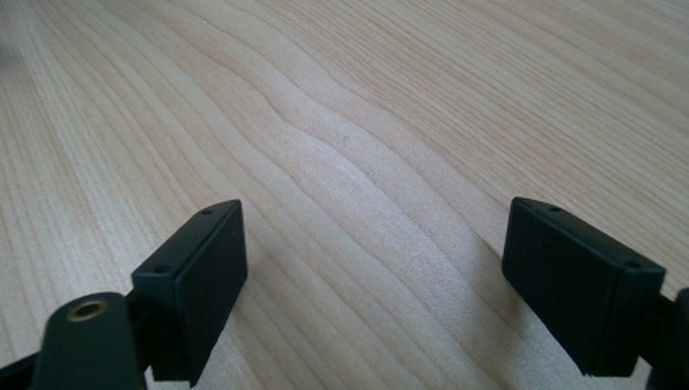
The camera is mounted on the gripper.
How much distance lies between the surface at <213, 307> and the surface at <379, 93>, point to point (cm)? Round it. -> 10
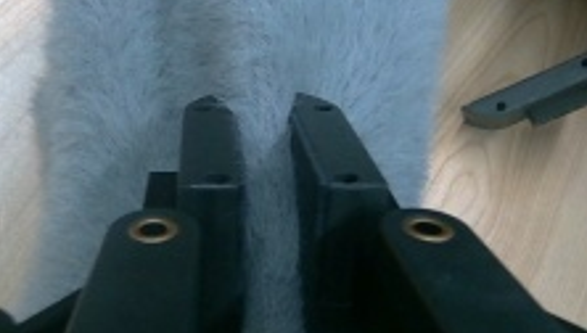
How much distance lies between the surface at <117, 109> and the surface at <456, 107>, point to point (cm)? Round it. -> 13
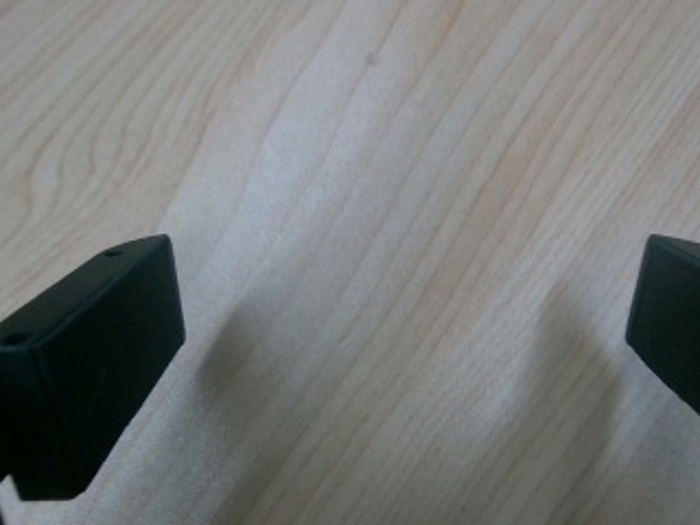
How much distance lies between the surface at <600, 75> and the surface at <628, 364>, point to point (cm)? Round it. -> 8
